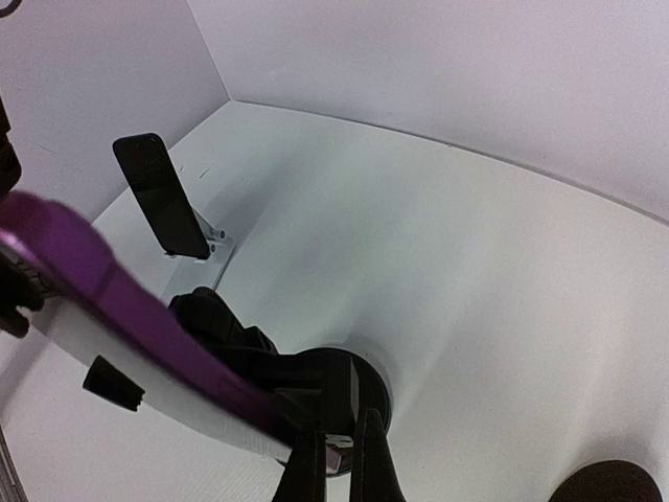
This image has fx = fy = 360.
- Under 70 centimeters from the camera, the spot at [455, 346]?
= yes
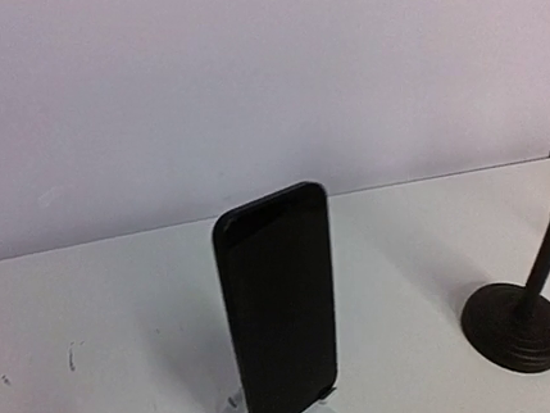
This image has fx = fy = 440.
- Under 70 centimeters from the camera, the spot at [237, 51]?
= yes
